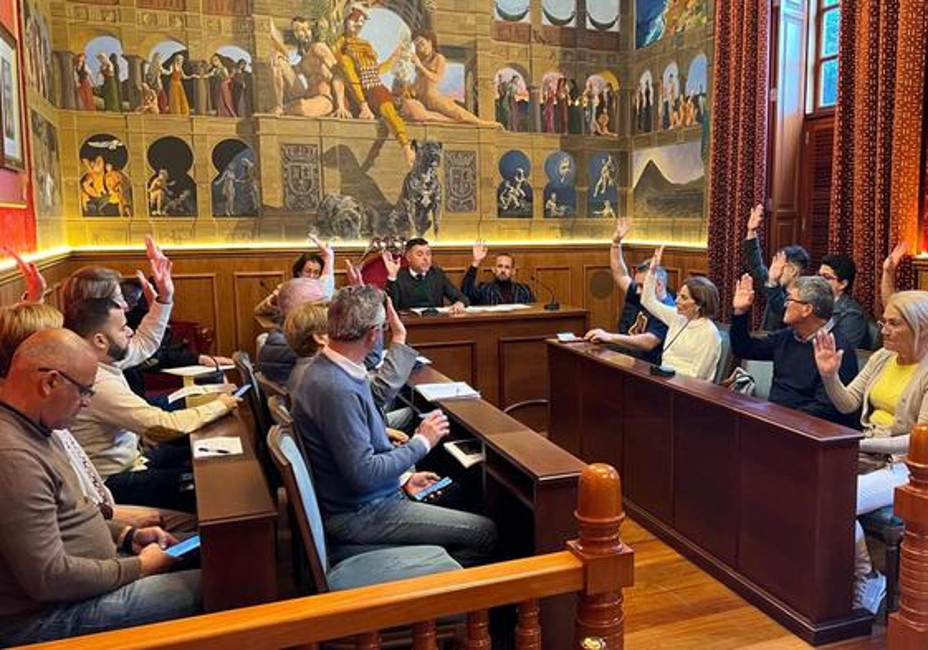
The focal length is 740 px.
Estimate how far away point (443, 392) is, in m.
3.93
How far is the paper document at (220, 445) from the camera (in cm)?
297.9
